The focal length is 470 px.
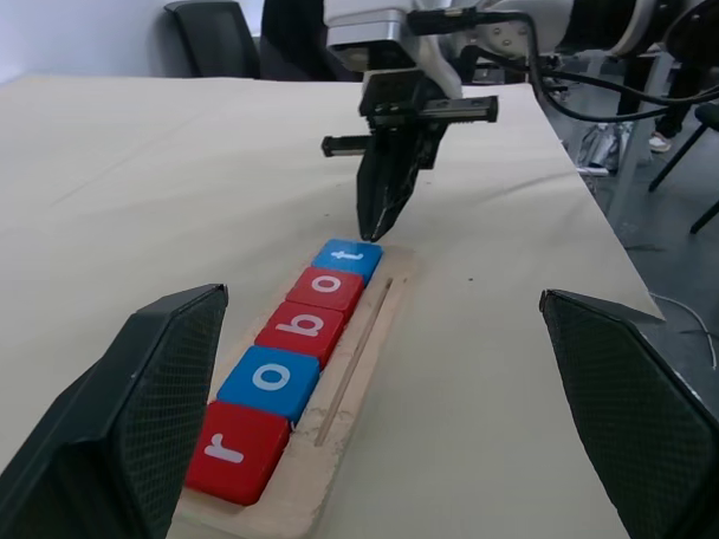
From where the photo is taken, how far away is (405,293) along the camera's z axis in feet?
0.752

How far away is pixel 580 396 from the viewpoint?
8.6 centimetres

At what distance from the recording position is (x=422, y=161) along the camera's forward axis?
28.2 centimetres

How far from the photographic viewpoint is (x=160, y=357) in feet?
0.216

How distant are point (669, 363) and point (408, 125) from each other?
21.6cm

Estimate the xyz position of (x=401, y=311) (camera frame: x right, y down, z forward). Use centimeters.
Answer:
(2.0, 2.0, 21.9)

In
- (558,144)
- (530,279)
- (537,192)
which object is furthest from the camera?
(558,144)

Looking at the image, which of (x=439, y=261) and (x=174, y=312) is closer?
(x=174, y=312)

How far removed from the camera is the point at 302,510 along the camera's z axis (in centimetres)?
12.6

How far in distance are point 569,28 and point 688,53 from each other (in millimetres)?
73

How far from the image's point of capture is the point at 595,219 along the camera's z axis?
0.303 m

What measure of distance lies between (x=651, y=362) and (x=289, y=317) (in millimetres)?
145

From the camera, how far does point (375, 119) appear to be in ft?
0.835

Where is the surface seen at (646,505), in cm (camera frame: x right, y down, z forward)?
(4.1, 3.4, 6.7)

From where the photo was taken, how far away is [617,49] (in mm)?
289

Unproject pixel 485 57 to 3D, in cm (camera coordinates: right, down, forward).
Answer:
(7.9, -13.3, 29.3)

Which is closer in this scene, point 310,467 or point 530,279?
point 310,467

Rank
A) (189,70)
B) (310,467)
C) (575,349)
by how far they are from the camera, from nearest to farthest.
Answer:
(575,349)
(310,467)
(189,70)

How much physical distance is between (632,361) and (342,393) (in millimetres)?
110

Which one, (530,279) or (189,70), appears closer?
(530,279)

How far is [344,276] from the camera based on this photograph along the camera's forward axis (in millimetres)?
223

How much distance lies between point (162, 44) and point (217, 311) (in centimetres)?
116.2

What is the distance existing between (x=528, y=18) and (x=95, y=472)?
0.283 meters
